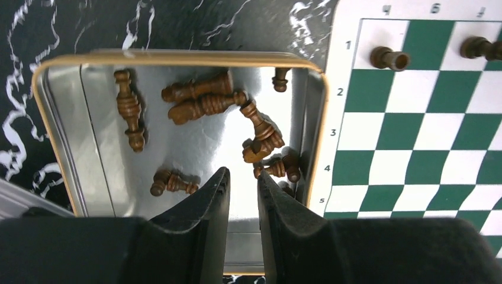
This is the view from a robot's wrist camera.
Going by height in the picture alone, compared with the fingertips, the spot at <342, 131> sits higher.
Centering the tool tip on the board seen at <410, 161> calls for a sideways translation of 0.16 metres right.
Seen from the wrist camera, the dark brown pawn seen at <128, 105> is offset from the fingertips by 0.09 metres left.
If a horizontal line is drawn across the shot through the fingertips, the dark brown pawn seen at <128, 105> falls above it.
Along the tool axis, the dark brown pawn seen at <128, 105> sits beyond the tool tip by 0.07 metres.
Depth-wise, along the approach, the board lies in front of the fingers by 0.06 metres.
